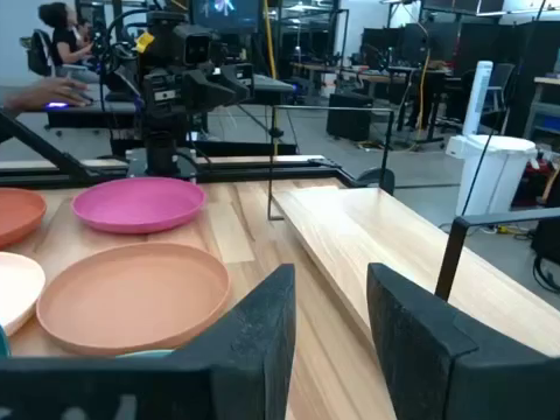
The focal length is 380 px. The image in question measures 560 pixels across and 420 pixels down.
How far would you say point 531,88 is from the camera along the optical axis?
12.704ft

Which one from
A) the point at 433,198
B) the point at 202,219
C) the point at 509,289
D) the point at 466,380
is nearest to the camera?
the point at 466,380

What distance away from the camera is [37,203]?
578mm

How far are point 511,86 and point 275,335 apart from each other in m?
4.72

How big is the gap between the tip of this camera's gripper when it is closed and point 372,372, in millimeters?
266

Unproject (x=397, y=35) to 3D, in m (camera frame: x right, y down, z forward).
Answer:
(1.279, -1.897, 4.024)

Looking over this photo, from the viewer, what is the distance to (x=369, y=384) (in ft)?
1.05

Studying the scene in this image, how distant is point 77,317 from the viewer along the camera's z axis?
380 mm

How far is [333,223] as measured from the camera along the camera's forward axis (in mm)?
513

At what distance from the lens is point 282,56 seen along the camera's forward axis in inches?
177.36

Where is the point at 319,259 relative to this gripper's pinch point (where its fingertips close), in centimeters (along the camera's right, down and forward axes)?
(2.8, 3.7, 31.6)

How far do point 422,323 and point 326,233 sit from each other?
42.1cm

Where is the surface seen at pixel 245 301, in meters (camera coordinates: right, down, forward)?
(-0.007, 0.020, 0.081)

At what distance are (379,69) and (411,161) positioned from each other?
1136 mm

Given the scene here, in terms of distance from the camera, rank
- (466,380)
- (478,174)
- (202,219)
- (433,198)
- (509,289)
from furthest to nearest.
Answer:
(433,198), (478,174), (202,219), (509,289), (466,380)

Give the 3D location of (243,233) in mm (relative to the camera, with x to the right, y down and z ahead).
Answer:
(-54, 36, 568)

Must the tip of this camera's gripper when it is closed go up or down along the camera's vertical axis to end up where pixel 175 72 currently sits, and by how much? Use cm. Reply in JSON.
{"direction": "up", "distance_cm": 21.8}

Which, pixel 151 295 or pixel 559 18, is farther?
pixel 559 18

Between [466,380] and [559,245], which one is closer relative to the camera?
[466,380]

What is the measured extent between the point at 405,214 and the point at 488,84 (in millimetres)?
3946

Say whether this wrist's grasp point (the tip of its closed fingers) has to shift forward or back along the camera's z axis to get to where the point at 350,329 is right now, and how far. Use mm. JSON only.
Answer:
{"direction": "forward", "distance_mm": 275}

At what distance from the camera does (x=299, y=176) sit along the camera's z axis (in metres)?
0.81

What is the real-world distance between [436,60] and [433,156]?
106.3 cm

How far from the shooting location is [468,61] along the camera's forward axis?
12.933ft

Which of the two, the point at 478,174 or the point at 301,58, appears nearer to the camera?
the point at 478,174

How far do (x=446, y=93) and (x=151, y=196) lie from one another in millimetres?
4336

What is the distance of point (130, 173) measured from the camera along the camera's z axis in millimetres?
712
